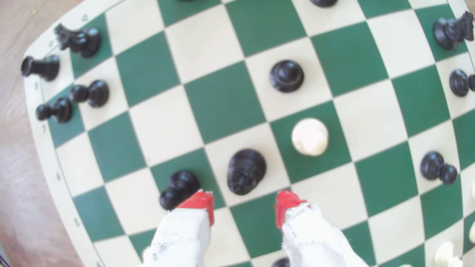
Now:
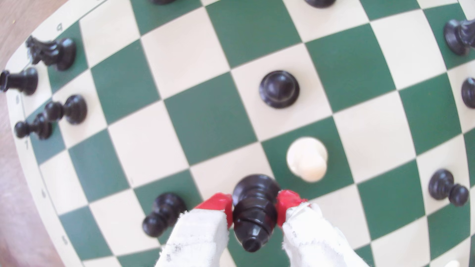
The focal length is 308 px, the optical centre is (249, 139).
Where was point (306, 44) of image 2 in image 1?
[310, 38]
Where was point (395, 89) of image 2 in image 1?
[388, 78]
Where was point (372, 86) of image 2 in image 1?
[368, 75]
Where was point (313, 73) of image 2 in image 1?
[316, 63]
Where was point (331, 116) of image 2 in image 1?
[331, 100]
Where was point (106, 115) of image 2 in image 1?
[128, 99]
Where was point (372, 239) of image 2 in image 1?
[369, 216]
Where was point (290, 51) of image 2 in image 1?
[296, 43]
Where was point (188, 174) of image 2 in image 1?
[203, 152]
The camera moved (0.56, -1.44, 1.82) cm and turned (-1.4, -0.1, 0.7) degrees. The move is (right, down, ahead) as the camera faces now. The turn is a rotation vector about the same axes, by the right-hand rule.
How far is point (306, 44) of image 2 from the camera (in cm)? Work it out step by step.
Same point in image 1: (310, 38)
Lens distortion: too large to triangulate
Estimated depth ≈ 13.6 cm
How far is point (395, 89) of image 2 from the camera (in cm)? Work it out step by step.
Same point in image 1: (388, 78)
Lens distortion: too large to triangulate
Estimated depth ≈ 13.4 cm
